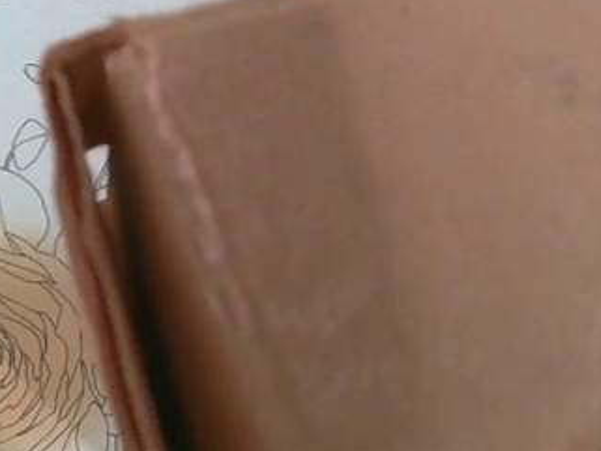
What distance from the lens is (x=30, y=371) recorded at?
0.401ft

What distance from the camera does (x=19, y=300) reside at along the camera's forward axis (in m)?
0.125

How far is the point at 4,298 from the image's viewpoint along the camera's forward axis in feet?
0.406

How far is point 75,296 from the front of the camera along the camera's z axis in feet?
0.421

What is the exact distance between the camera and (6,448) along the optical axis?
11.8cm

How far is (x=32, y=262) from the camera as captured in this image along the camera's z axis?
0.417ft
